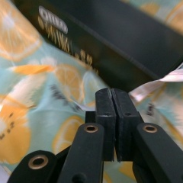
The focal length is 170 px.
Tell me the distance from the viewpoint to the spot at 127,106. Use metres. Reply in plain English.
From the lens, the spot at 127,106 is about 0.084 metres away.
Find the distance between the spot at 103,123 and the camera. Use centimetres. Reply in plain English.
In camera coordinates, the spot at 103,123 has a depth of 7.7 centimetres.
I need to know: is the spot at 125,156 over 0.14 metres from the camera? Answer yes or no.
No
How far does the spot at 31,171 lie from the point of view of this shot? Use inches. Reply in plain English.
The z-distance from the camera to the spot at 31,171 is 2.1 inches.
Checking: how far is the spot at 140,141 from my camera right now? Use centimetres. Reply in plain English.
The z-distance from the camera to the spot at 140,141 is 6.4 centimetres.
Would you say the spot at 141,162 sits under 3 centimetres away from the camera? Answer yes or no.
No
